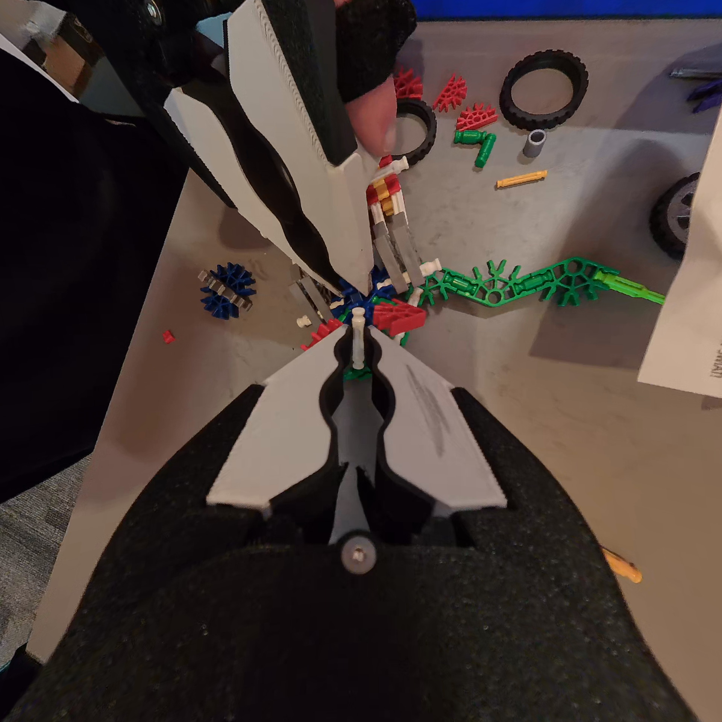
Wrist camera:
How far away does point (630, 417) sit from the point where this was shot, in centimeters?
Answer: Maybe 15.1 centimeters.
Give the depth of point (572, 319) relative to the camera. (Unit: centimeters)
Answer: It's about 16.4 centimeters away.
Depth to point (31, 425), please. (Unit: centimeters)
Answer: Around 22.7 centimeters.
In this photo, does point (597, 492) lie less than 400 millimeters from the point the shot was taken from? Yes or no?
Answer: Yes.
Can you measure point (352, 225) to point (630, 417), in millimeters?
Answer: That's roughly 164 millimeters.
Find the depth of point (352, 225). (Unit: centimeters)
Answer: 12.3 centimeters or so.
